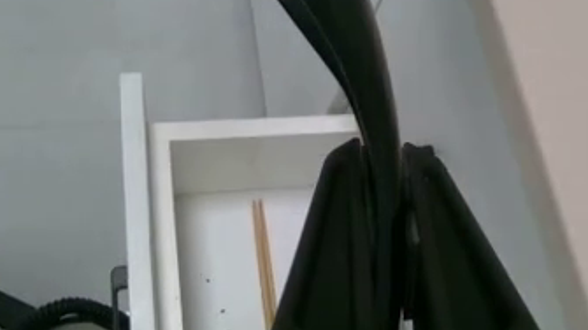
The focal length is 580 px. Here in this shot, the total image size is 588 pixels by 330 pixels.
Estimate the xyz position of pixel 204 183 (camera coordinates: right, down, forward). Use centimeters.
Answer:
(-9.1, 2.0, 60.2)

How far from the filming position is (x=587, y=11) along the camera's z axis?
25.2 centimetres

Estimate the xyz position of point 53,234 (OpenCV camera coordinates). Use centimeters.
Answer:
(-38.0, 11.2, 94.3)

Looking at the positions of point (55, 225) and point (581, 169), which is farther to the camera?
point (55, 225)

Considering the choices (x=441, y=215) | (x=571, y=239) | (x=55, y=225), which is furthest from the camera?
(x=55, y=225)

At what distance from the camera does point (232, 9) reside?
1.132 metres

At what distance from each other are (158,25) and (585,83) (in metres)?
0.979

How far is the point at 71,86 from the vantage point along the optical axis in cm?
104.8

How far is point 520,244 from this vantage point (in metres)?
0.287

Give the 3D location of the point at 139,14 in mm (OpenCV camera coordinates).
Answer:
(-289, -282, 1117)

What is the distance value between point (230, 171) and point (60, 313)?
0.997ft

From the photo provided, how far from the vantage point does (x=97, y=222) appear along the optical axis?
954mm

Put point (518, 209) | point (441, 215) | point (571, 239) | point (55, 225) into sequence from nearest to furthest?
point (441, 215) < point (571, 239) < point (518, 209) < point (55, 225)

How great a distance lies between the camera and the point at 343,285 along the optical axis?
87 mm

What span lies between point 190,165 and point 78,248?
46.8cm

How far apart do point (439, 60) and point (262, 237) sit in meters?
0.316

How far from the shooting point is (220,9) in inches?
44.52

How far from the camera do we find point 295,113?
2.706 feet

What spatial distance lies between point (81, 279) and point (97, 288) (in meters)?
0.029

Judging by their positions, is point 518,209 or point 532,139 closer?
point 532,139

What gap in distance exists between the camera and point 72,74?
105.8cm

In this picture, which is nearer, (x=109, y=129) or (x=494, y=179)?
(x=494, y=179)

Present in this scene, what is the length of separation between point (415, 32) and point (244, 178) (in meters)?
0.266
